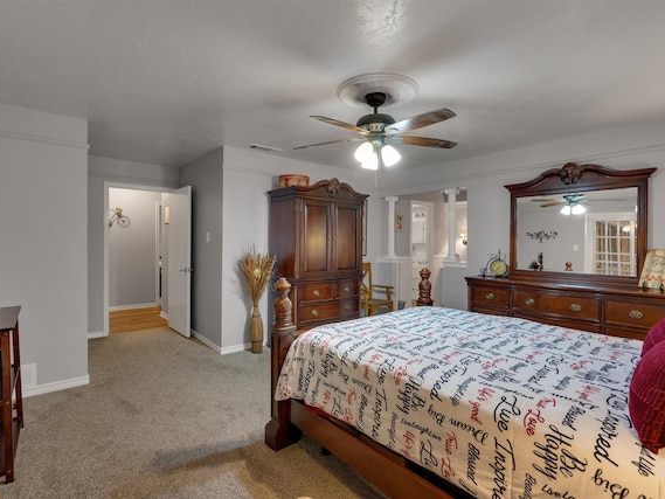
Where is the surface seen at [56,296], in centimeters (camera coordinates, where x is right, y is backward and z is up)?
(-235, -306, -40)

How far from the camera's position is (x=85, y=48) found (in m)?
2.00

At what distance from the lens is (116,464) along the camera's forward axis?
81.2 inches

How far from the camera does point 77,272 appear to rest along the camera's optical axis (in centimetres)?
315

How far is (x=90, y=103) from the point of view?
109 inches

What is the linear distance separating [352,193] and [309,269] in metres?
1.13

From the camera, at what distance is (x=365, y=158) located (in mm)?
2589

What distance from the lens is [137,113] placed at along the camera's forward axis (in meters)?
3.02

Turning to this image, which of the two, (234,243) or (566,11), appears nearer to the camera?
(566,11)

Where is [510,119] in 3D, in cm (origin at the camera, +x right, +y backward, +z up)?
(153, -315, 112)

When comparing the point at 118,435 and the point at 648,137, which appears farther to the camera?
the point at 648,137

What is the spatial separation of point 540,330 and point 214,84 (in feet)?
8.82

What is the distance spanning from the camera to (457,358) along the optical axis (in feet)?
5.64

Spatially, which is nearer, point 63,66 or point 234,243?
point 63,66

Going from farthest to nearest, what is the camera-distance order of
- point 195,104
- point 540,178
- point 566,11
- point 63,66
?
point 540,178 → point 195,104 → point 63,66 → point 566,11

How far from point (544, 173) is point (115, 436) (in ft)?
14.6

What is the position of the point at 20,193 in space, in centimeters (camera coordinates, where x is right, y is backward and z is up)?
(-251, -288, 45)

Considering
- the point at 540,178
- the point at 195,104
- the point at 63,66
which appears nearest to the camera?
the point at 63,66

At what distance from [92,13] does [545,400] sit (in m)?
2.53

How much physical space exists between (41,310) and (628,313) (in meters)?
4.89

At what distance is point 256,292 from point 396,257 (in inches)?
100

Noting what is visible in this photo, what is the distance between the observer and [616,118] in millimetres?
3095

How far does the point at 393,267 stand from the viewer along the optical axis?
573cm
